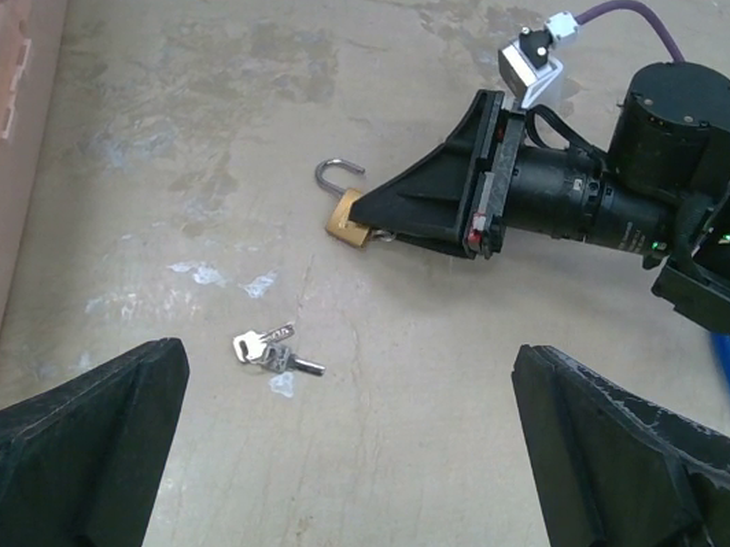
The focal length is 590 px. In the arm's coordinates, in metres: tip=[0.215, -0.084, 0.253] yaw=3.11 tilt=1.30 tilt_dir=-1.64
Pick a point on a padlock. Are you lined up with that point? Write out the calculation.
Padlock: pixel (345, 229)
Where the gripper would land if lowered straight down: (300, 466)
Gap right in the image ~ 0.022 m
Gap up in the image ~ 0.160 m
Image right, in the arm's axes = (cos(yaw), sin(yaw)) = (cos(3.11), sin(3.11)) = (-1.000, 0.032)
Image up, in the arm's axes = (-sin(yaw), cos(yaw)) = (-0.032, -1.000)
Move = gap right * image right + gap up * image up = 0.022 * (-1.000, 0.032) + 0.160 * (-0.032, -1.000) = (-0.027, -0.159) m
Goal = tip + move = (0.215, -0.084) + (-0.027, -0.159) = (0.188, -0.243) m
Length of the move = sqrt((-0.027)**2 + (-0.159)**2) = 0.161 m
Lined up (within 0.02 m)? 0.161 >= 0.02, so no
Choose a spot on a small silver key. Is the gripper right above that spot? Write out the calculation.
Small silver key: pixel (280, 359)
Where the gripper would land if lowered straight down: (300, 466)
Gap right in the image ~ -0.016 m
Gap up in the image ~ 0.067 m
Image right, in the arm's axes = (cos(yaw), sin(yaw)) = (cos(3.11), sin(3.11)) = (-1.000, 0.032)
Image up, in the arm's axes = (-sin(yaw), cos(yaw)) = (-0.032, -1.000)
Move = gap right * image right + gap up * image up = -0.016 * (-1.000, 0.032) + 0.067 * (-0.032, -1.000) = (0.014, -0.068) m
Goal = tip + move = (0.215, -0.084) + (0.014, -0.068) = (0.229, -0.152) m
Length of the move = sqrt(0.014**2 + (-0.068)**2) = 0.069 m
Lined up (within 0.02 m)? 0.069 >= 0.02, so no
